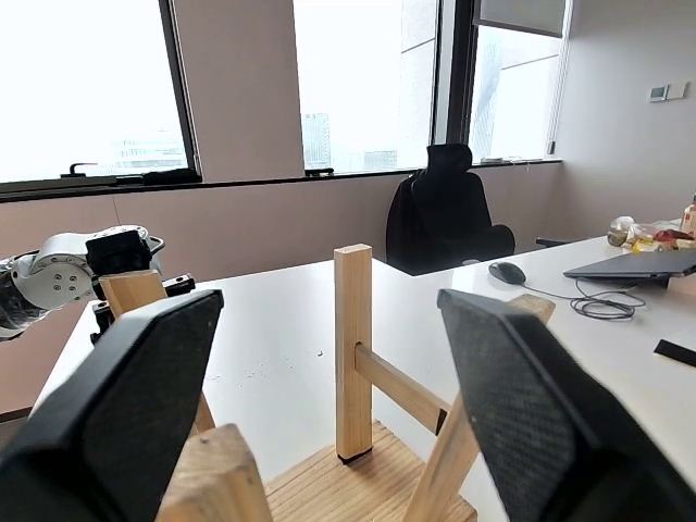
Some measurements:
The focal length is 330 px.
The surface at [452, 66] is farther from the camera than the surface at [353, 468] by 1.45 m.
Between the surface at [202, 125] and the surface at [195, 336], the greater distance from the camera belongs to the surface at [202, 125].
Measured from the camera, the surface at [51, 53] is 1.14 m away.
The distance between the lens and the surface at [427, 94] is 1.83 m.
